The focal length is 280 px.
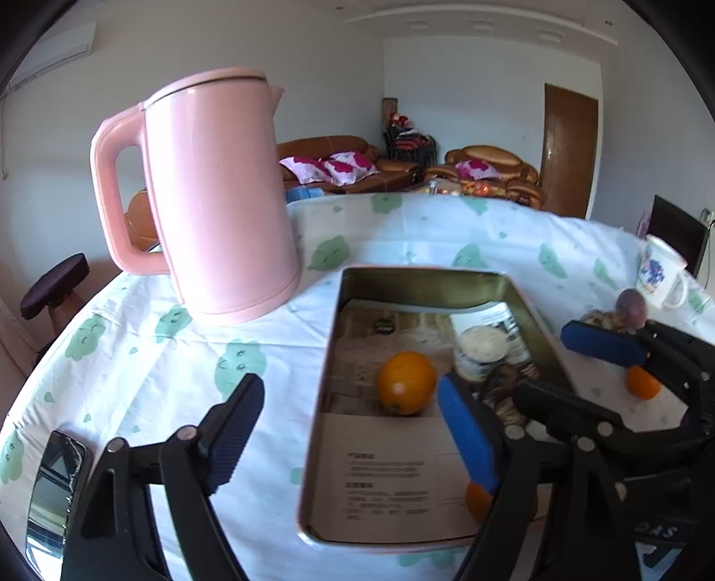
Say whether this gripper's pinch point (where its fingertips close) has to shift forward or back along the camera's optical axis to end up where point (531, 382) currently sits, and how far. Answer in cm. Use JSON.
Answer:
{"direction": "back", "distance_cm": 3.7}

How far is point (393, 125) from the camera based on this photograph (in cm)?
343.7

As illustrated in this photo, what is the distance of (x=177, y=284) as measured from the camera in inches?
9.18

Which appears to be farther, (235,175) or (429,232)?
(429,232)

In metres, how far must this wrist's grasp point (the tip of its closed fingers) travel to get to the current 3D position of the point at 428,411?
0.07

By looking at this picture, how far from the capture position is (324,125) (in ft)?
9.37

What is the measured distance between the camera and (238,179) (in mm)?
194

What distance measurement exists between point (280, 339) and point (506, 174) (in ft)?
12.27

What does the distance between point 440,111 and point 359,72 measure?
1.37m

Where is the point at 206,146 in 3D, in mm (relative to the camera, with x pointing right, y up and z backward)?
(-111, 123, -163)

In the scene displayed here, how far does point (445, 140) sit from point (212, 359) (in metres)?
4.48

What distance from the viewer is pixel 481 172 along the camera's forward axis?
2771mm

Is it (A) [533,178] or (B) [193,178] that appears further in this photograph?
(A) [533,178]

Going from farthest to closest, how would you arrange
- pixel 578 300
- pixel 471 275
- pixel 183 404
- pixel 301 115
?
pixel 301 115, pixel 578 300, pixel 471 275, pixel 183 404

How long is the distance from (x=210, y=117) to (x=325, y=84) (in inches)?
142.00

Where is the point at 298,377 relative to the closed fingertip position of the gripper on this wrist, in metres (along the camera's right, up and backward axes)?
(-0.037, -0.018, -0.063)

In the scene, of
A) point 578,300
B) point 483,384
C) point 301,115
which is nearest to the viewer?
point 483,384

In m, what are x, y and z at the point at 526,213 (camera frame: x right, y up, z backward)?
(0.271, 0.142, -0.338)

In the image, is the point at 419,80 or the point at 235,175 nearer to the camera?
the point at 235,175

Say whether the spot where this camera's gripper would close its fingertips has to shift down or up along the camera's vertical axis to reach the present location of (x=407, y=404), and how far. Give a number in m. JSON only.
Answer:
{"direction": "down", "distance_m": 0.022}

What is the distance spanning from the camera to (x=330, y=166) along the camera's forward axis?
2401mm

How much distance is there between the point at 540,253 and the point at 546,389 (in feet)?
1.09

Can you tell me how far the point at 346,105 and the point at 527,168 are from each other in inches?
102.23

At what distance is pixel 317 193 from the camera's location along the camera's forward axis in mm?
1449

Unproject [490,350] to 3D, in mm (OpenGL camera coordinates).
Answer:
(90, -28, -155)

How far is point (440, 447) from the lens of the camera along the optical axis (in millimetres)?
141

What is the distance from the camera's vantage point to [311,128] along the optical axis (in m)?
2.71
